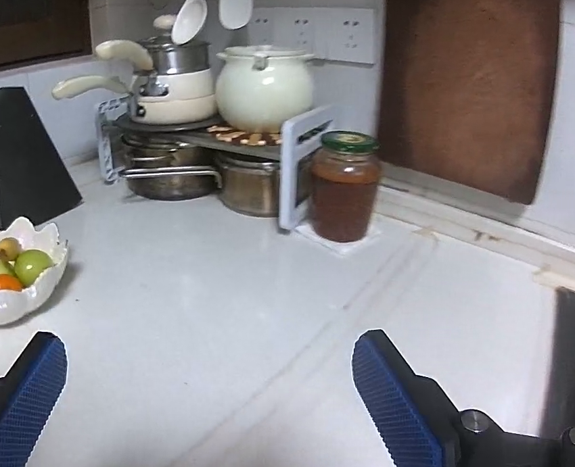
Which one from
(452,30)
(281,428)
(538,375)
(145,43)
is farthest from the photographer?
(145,43)

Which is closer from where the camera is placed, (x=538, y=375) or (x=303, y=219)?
(x=538, y=375)

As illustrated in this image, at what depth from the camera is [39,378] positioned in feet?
0.282

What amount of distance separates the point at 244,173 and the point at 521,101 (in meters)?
0.432

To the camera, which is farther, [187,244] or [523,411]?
[187,244]

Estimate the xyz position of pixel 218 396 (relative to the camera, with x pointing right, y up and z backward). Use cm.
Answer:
(-5.7, -14.6, -35.1)

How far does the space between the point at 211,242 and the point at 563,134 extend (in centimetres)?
54.9

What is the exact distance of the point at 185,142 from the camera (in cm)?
64.1

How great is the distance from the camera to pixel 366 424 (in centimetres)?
33.4

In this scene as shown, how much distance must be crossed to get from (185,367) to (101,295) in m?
0.162

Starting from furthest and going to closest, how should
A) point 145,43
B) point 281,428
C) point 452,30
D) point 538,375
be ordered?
point 145,43 > point 452,30 > point 538,375 > point 281,428

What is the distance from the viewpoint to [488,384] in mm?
373

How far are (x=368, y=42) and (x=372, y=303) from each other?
0.404 meters

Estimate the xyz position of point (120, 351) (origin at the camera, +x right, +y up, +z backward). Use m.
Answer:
(-0.165, -0.121, -0.386)

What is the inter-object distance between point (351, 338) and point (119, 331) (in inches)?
9.76

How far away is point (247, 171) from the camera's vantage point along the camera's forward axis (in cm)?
63.8

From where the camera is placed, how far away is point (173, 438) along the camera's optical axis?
0.303 meters

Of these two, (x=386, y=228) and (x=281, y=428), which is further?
(x=386, y=228)

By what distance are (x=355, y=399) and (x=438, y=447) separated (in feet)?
1.008

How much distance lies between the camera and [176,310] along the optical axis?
1.491 ft

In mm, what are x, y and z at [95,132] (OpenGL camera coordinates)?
(-352, 189, -703)

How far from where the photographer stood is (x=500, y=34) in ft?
1.560

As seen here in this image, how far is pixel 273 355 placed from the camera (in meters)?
0.404
